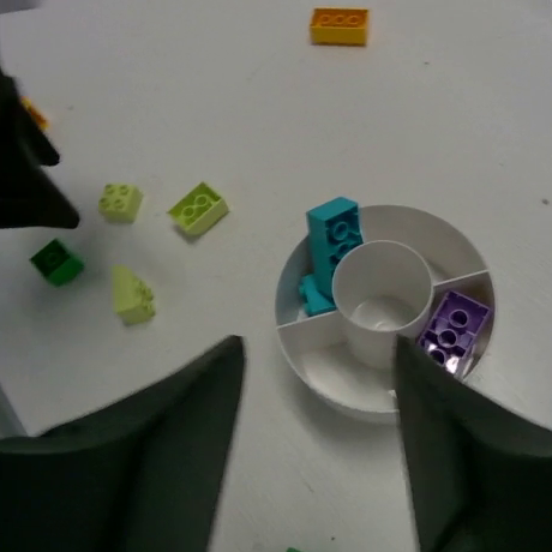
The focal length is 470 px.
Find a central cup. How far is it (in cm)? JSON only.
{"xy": [382, 281], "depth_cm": 33.6}
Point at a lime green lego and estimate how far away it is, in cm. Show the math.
Location: (201, 209)
Edge pixels: (180, 227), (218, 194)
Apparent span = √((218 - 180)² + (227 - 194)²) = 50 px
True span ≈ 4.7 cm
Depth = focal length × true span / apparent span = 470 × 4.7 / 50 = 44.2 cm
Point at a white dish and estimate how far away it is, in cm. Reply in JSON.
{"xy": [312, 342], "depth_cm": 34.7}
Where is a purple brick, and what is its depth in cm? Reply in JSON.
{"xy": [460, 317], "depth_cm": 32.0}
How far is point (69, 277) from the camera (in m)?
0.447
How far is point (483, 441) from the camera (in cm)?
7.0
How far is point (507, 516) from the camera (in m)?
0.057
